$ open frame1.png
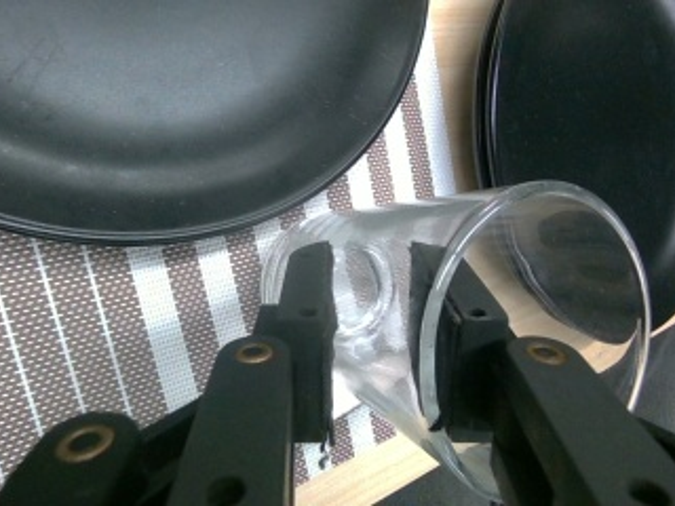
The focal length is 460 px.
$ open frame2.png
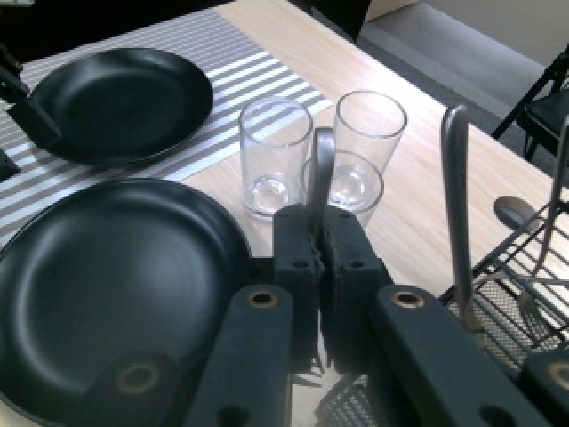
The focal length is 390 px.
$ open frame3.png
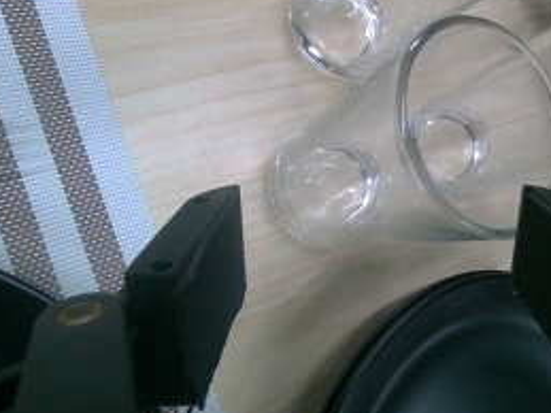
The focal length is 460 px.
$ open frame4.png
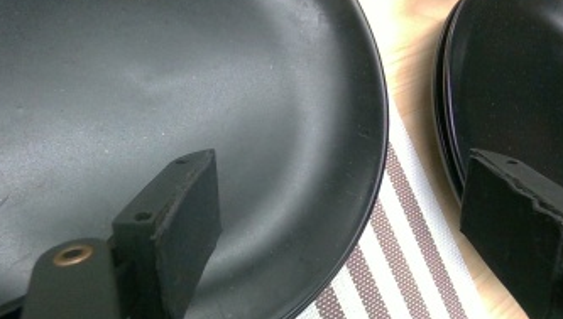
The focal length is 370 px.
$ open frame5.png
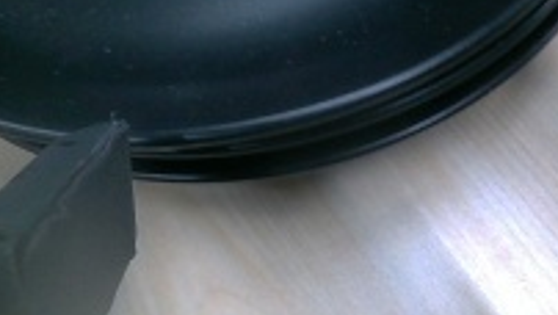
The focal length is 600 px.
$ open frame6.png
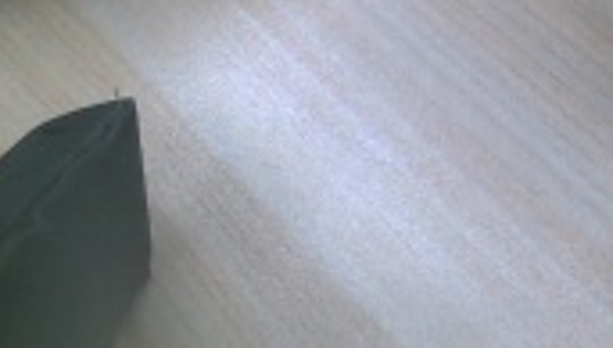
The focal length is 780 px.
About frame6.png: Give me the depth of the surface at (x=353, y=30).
around 11.7 centimeters
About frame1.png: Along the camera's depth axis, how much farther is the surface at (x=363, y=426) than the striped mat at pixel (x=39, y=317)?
around 6.2 centimeters
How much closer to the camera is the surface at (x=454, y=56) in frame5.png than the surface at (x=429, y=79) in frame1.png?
9.0 centimeters
